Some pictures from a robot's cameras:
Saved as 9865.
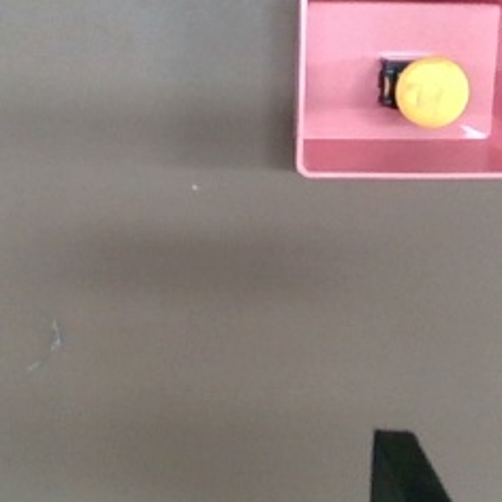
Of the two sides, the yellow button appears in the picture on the right.
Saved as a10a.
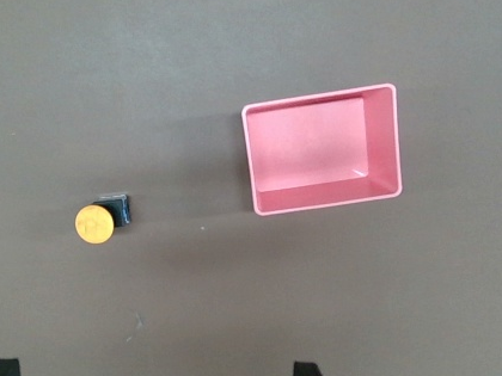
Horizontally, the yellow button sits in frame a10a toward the left.
